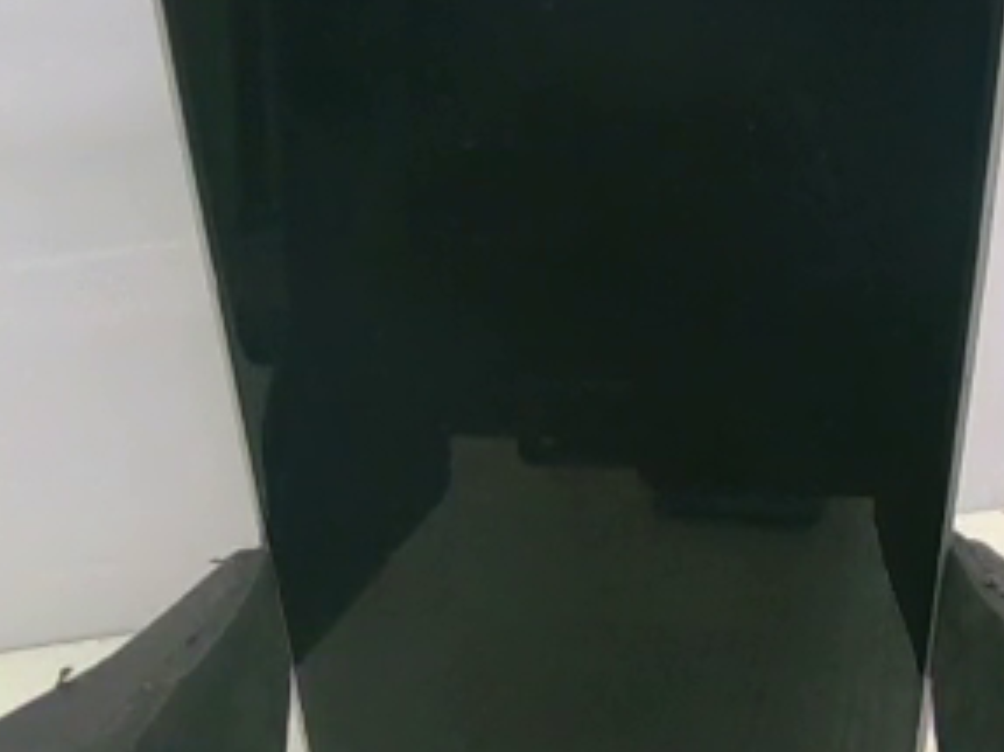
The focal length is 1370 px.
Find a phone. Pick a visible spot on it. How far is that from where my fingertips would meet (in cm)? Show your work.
Where the fingertips would meet: at (621, 582), depth ~ 14.9 cm
Phone: at (585, 71), depth ~ 10.4 cm
Ahead = object depth - fingertip depth = 10.4 - 14.9 = -4.5 cm
Right of the fingertips ~ -0.2 cm
Down from the fingertips ~ -4.4 cm
Total distance = sqrt(ahead**2 + right**2 + down**2) = sqrt((-4.5)**2 + (-0.2)**2 + (-4.4)**2) = 6.3 cm
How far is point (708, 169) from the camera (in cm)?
10.9
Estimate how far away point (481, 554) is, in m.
0.13
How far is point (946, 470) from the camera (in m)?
0.13
